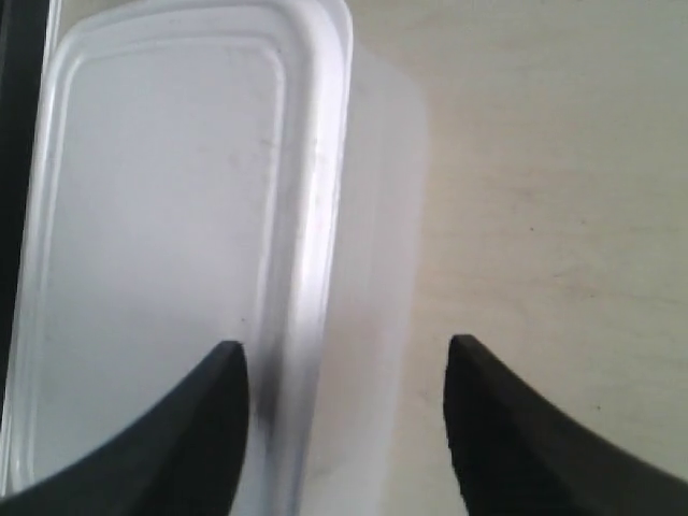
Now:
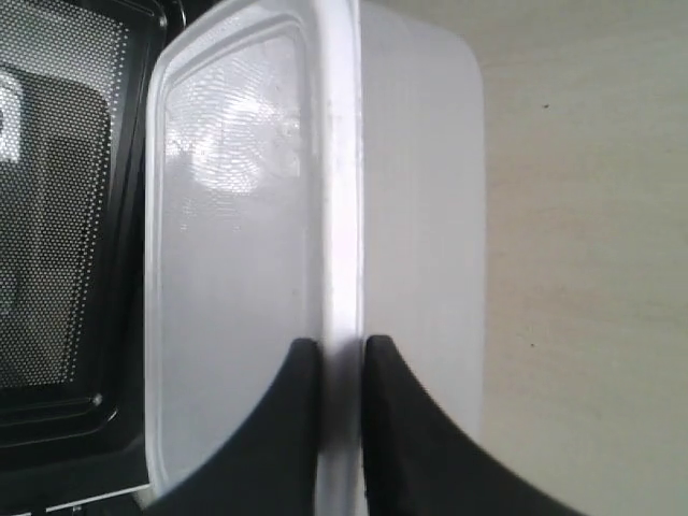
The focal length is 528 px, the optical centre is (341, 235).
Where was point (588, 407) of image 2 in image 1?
[416, 390]
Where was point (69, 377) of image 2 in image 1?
out of view
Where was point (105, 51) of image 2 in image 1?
out of view
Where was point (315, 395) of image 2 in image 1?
on the gripper
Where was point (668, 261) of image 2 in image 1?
[491, 230]
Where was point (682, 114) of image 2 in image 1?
[507, 65]
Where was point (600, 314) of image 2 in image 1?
[427, 289]
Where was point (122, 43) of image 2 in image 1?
out of view
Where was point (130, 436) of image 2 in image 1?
out of view
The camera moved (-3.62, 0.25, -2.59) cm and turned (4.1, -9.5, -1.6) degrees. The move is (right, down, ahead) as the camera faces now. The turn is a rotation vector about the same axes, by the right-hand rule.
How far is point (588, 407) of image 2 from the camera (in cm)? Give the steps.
In image 1: (416, 390)
Lens distortion: small
Corrected for the turn = (416, 390) rotated by (-4.1, 9.5, 1.6) degrees = (506, 442)
Parallax in x = 506 - 588 = -82 px
Pixels from centre = 506 - 341 = 165 px
Depth = (focal length * move right - pixels from centre * move ahead) / parallax = (528 * (-3.62) - 165 * (-2.59)) / (-82) = (-1911.36 - (-427.35)) / (-82) = -1484.01 / (-82) = 18.1 cm
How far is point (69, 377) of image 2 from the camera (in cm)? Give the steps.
In image 1: out of view, so can't triangulate
Estimated depth ~ 31.9 cm
